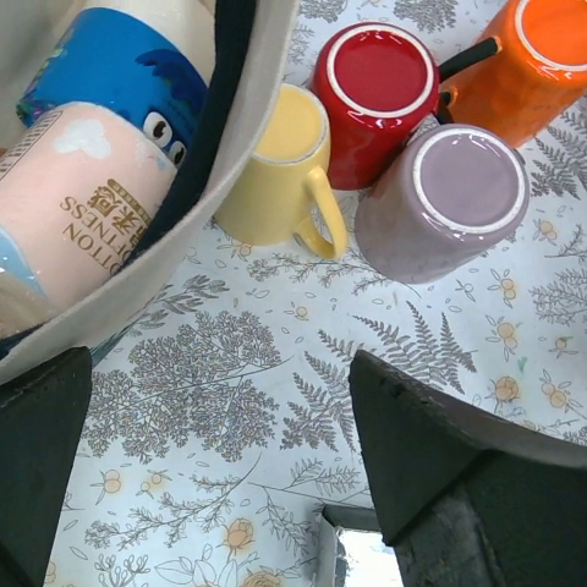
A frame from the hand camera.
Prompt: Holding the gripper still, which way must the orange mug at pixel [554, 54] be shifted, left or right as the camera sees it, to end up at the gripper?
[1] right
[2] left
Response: [2] left

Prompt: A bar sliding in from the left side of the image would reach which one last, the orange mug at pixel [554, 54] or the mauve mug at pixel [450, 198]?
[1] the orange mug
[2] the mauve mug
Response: [1] the orange mug

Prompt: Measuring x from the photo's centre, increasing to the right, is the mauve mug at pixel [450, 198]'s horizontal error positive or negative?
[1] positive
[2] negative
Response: [1] positive

